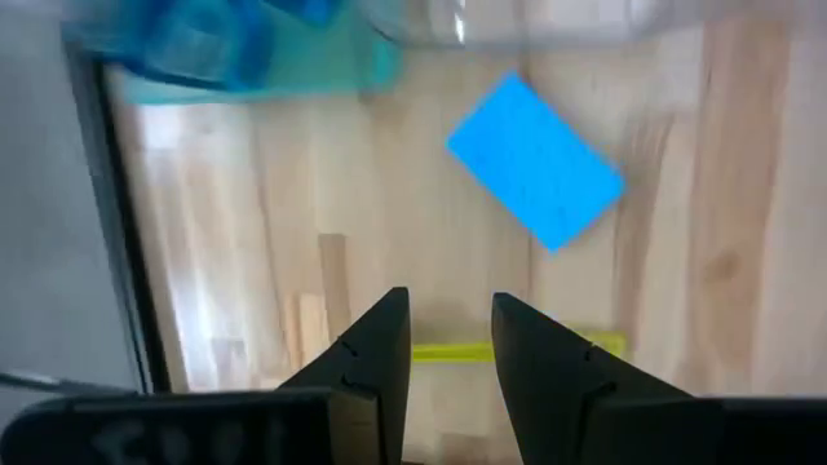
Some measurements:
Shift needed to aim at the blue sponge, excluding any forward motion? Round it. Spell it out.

right seven centimetres, up one centimetre

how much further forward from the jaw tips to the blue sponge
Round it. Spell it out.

eighteen centimetres

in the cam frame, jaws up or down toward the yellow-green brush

down

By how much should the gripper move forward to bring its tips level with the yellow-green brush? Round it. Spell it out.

seventeen centimetres

